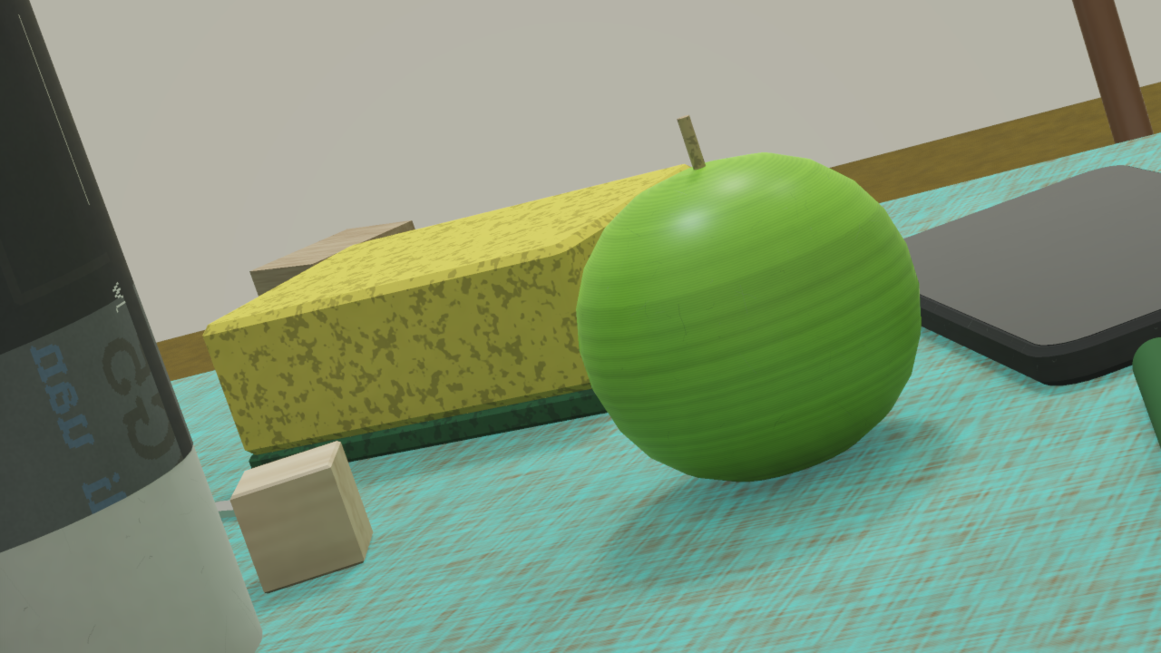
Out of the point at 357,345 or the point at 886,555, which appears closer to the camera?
the point at 886,555

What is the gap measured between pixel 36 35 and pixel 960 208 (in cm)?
29.4

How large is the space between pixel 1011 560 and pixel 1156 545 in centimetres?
2.5

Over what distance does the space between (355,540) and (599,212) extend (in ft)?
0.385

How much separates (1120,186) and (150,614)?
260 mm

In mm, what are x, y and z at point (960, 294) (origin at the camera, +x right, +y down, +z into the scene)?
(81, -7, 595)

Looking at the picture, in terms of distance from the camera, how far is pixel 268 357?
676 millimetres

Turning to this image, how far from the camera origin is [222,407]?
0.807 m

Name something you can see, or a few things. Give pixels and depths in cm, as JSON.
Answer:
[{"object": "block", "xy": [302, 517], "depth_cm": 57.3}, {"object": "sponge", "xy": [423, 334], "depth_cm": 65.2}]

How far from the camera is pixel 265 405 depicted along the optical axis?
681 mm

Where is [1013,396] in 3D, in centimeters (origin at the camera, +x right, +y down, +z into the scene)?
(8.3, 1.3, 53.4)

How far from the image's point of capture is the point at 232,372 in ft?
2.240

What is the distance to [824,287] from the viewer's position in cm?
50.4

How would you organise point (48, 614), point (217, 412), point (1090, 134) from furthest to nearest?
point (1090, 134)
point (217, 412)
point (48, 614)

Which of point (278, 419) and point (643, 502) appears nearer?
point (643, 502)

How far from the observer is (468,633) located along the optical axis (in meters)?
0.500

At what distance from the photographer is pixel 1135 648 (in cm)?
38.6

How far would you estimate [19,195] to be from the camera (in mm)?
502
